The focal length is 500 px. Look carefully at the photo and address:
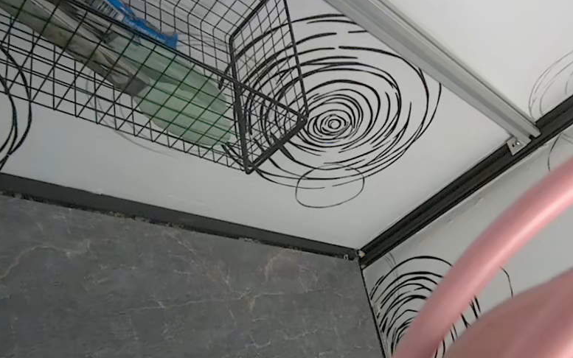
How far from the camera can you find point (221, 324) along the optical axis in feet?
2.384

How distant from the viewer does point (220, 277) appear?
76.9cm

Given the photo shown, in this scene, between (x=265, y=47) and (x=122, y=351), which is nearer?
(x=265, y=47)

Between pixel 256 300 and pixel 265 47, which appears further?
pixel 256 300

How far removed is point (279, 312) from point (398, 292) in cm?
28.6

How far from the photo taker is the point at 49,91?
0.627 meters

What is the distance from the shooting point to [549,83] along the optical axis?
0.706 m

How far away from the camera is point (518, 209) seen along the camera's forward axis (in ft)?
0.211

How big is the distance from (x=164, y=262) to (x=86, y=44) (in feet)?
1.409

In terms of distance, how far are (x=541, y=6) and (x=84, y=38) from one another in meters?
0.518

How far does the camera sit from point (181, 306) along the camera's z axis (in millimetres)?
708

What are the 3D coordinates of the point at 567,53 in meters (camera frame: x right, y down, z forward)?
(0.407, -0.174, 0.658)

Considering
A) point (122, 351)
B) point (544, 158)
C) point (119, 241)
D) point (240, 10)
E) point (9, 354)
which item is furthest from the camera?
point (544, 158)

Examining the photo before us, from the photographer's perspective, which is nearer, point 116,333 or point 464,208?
point 116,333

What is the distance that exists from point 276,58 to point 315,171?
0.240 m

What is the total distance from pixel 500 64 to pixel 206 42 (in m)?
0.390

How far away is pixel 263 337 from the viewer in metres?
0.754

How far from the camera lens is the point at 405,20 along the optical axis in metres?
0.580

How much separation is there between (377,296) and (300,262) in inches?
8.62

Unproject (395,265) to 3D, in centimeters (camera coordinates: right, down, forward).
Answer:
(22.6, 16.8, 98.5)

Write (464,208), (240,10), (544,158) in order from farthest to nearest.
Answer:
(464,208)
(544,158)
(240,10)

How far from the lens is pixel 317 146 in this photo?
0.761 metres

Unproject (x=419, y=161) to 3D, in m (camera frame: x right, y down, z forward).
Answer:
(0.232, -0.028, 0.829)
